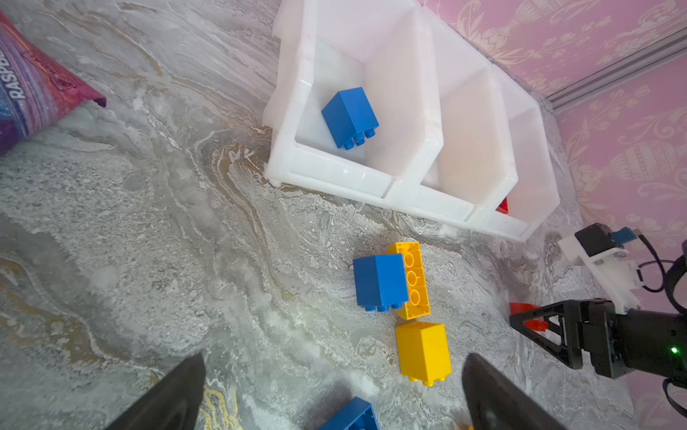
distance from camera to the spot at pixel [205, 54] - 20.9 centimetres
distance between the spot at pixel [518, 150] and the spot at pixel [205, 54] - 40.5 centimetres
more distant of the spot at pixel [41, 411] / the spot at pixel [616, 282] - The spot at pixel [616, 282]
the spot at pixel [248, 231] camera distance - 19.7 centimetres
